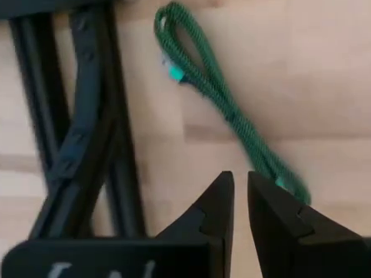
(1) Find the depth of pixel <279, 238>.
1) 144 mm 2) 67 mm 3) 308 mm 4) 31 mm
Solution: 2)
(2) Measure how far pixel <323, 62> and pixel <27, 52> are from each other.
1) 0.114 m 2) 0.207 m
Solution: 2)
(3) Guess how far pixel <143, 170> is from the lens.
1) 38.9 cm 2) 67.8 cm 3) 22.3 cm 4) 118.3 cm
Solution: 3)
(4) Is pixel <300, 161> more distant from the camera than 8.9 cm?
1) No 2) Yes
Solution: 2)
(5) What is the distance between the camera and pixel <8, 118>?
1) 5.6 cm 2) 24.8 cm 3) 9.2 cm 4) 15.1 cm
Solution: 2)
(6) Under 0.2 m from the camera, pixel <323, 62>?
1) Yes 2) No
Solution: 1)
